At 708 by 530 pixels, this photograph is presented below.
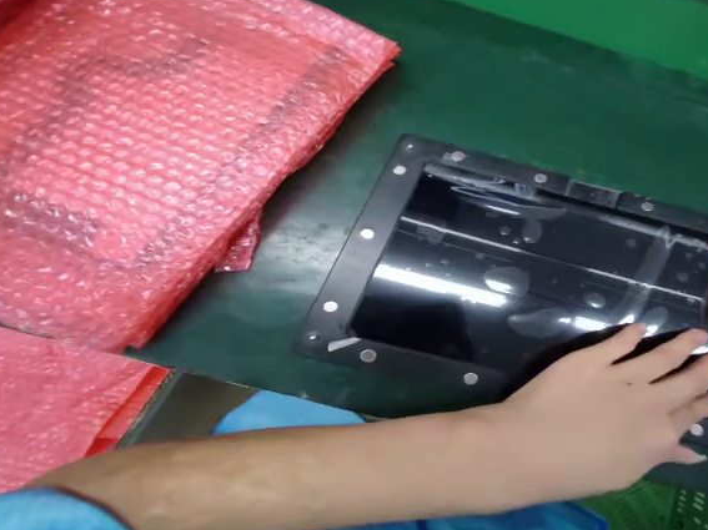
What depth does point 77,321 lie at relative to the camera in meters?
0.252

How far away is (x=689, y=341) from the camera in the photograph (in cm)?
21.5

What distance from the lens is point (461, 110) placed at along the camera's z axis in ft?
0.935

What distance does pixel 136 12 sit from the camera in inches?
10.42

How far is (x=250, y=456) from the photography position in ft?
0.730

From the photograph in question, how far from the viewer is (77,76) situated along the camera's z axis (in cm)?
26.5

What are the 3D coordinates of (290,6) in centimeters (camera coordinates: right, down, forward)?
(-4.1, -21.4, 25.4)

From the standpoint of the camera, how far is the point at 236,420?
0.421m

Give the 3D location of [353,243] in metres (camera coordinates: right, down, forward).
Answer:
(0.001, -0.018, 0.258)

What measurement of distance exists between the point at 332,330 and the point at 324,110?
17.2 cm

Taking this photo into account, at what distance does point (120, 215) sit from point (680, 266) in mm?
338

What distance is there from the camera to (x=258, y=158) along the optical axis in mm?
248

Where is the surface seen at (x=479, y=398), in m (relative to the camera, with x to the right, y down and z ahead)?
(0.071, 0.100, 0.236)

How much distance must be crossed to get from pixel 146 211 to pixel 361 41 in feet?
0.600

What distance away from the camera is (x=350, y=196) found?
28.0cm

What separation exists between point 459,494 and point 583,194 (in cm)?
23.5
